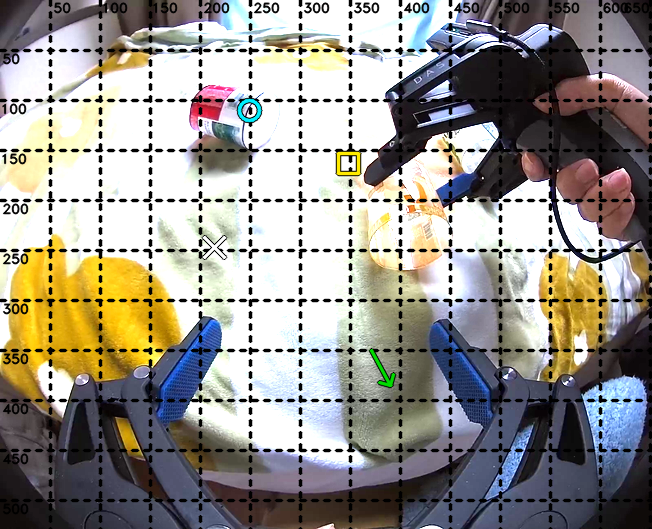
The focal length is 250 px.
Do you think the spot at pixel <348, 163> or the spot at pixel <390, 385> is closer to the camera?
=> the spot at pixel <390, 385>
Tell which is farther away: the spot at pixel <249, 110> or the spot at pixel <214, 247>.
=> the spot at pixel <249, 110>
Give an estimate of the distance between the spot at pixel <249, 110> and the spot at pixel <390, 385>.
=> around 25.6 cm
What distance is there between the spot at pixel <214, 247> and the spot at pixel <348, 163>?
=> around 15.8 cm
